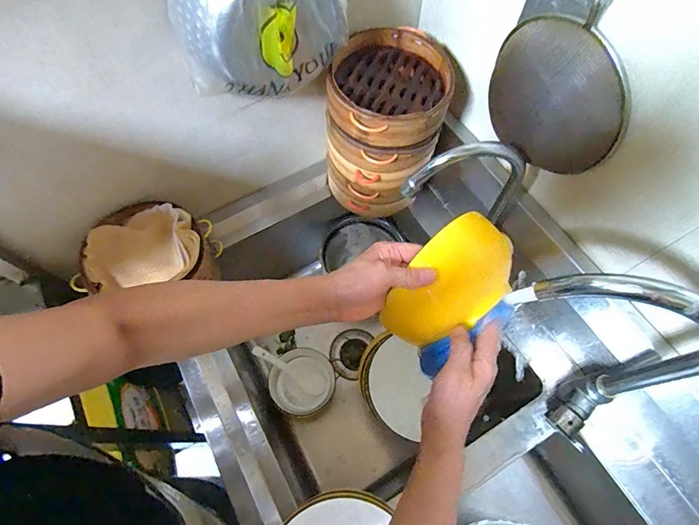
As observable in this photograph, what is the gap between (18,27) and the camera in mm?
383

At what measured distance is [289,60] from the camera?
0.457 metres

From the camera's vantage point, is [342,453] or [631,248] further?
[342,453]

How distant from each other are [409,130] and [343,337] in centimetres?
53.2

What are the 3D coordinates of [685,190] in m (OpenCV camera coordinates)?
(0.342, -0.074, 0.393)

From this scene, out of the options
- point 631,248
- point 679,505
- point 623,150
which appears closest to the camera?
point 623,150

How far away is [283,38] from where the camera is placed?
42.7 centimetres

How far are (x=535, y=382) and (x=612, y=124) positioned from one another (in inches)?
15.83

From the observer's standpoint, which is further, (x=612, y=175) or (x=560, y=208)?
(x=560, y=208)

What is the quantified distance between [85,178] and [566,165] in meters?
0.654

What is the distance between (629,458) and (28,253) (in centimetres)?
95.4

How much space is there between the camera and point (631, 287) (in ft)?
1.125

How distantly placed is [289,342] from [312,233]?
264mm

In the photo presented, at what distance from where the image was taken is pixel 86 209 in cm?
58.0

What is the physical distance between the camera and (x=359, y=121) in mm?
516

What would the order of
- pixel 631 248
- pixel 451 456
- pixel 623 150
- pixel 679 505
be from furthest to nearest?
pixel 679 505
pixel 631 248
pixel 623 150
pixel 451 456

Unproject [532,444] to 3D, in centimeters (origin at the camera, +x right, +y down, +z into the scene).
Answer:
(27.4, 27.2, 57.7)

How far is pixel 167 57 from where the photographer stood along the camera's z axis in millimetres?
468

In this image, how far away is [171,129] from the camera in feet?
1.825

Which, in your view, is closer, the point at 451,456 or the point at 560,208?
the point at 451,456

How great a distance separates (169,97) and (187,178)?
0.524 feet

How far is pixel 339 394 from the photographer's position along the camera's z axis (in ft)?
2.872

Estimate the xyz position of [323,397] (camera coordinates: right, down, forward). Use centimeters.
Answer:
(-5.3, 27.5, 78.5)
